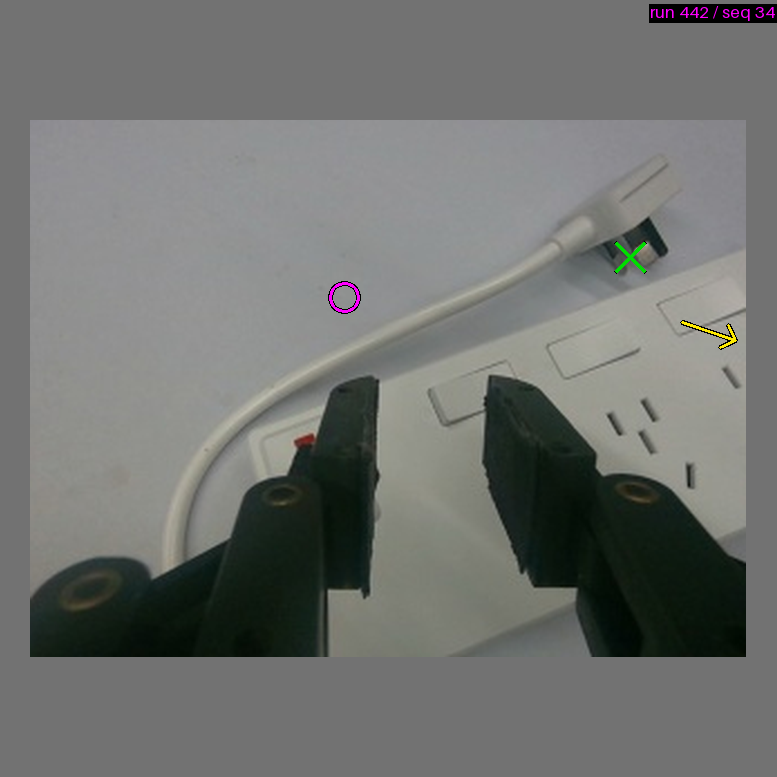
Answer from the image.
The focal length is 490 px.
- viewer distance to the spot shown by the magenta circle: 0.206 m
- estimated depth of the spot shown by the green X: 0.201 m
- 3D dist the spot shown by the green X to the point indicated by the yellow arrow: 0.056 m
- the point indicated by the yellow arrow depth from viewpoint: 0.164 m
